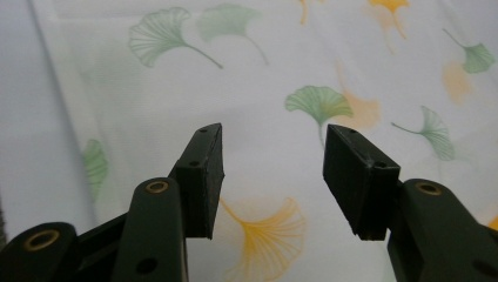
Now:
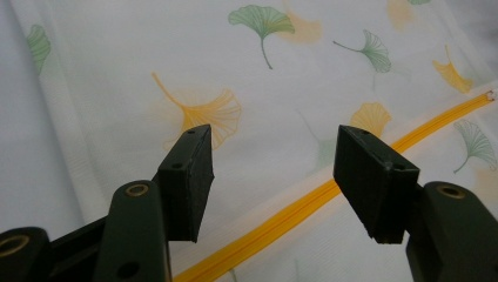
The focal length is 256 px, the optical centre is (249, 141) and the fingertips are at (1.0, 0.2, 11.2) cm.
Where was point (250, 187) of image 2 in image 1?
out of view
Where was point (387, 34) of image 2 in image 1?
[444, 109]
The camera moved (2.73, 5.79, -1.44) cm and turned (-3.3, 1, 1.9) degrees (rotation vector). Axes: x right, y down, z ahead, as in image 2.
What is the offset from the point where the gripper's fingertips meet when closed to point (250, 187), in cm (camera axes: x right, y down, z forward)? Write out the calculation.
Same point in image 1: out of view, so can't triangulate
Estimated depth ≈ 16.8 cm
Right of the camera = (x - centre x) * depth / focal length = (250 - 249) * 16.8 / 256 = 0.1 cm
Down from the camera = (y - centre y) * depth / focal length = (187 - 141) * 16.8 / 256 = 3.0 cm
From the fingertips = (right, down, depth) - fingertips = (0.1, 3.0, 16.8) - (1.0, 0.2, 11.2) = (-0.9, 2.8, 5.6) cm
Is that point where the fingertips would close? no
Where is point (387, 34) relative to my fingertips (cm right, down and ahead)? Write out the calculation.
Same point in image 1: (444, 109)
Lens distortion: small
Corrected for the turn = (444, 109) rotated by (3.3, -1, -1.9) degrees = (437, 88)
Disparity in y = 88 - 34 = 54 px
Pixels from centre = 88 - 141 = -53 px
Depth = (focal length * move down - pixels from centre * move ahead) / disparity = (256 * 5.79 - (-53) * (-1.44)) / 54 = (1482.24 - 76.32) / 54 = 1405.92 / 54 = 26.0 cm
Right of the camera ≈ 14.2 cm
Down from the camera ≈ -10.9 cm
From the fingertips = (right, down, depth) - fingertips = (14.2, -10.9, 26.0) - (1.0, 0.2, 11.2) = (13.2, -11.1, 14.8) cm
Is that point where the fingertips would close? no
